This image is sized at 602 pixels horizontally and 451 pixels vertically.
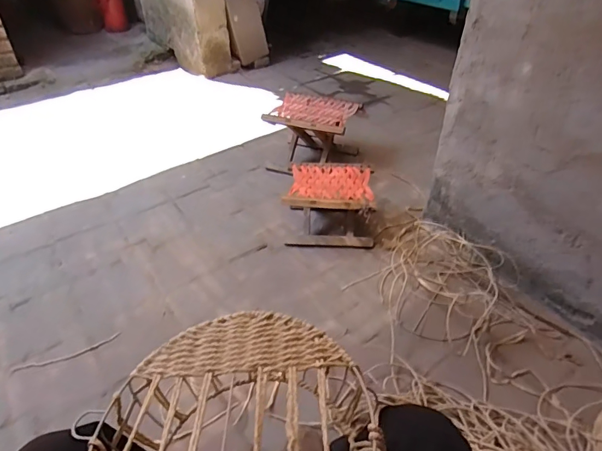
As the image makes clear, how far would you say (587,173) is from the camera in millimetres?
951

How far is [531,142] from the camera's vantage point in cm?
103.2

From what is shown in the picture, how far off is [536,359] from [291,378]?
878 mm

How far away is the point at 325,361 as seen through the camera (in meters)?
0.464

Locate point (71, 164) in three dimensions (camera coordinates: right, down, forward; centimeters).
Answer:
(-97.1, -25.8, 180.8)

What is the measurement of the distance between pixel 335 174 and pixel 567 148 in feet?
2.106

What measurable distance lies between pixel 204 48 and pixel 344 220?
1557 millimetres

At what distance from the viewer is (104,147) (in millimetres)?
1917

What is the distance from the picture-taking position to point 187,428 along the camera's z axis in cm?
87.6

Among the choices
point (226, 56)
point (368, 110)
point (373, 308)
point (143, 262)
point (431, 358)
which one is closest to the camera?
point (431, 358)

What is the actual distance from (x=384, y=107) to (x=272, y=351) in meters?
1.936

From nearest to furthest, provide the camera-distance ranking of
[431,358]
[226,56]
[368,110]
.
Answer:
[431,358], [368,110], [226,56]

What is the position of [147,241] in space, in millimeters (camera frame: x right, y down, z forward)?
(-501, 53, 1395)

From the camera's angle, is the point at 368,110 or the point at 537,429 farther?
the point at 368,110

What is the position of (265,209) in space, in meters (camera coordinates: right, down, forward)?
(-0.126, -0.055, 1.503)

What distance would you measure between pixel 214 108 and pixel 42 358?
155.7 cm

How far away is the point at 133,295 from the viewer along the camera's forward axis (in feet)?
3.910

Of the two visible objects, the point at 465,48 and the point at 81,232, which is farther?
the point at 81,232

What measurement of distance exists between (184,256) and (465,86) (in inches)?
37.22

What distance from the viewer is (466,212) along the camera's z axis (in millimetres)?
1296

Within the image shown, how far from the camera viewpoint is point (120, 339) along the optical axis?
1.090 meters

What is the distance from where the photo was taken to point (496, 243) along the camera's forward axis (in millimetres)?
1225

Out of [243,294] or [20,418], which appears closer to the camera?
[20,418]
